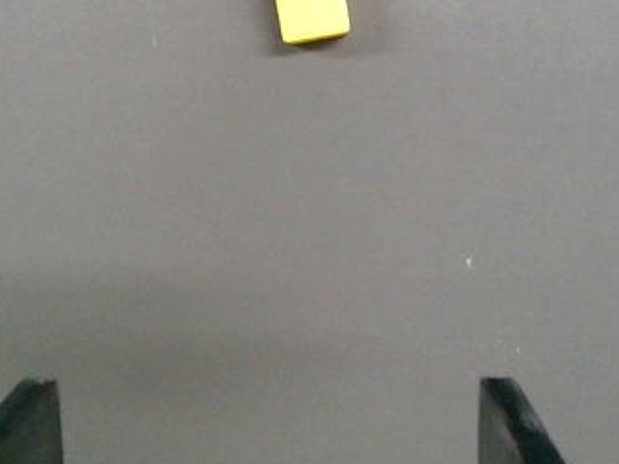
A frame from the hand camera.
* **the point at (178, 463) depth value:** 25.0 in
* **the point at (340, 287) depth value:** 23.5 in
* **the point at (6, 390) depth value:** 24.7 in
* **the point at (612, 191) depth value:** 22.5 in
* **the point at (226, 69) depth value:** 22.2 in
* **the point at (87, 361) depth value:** 24.4 in
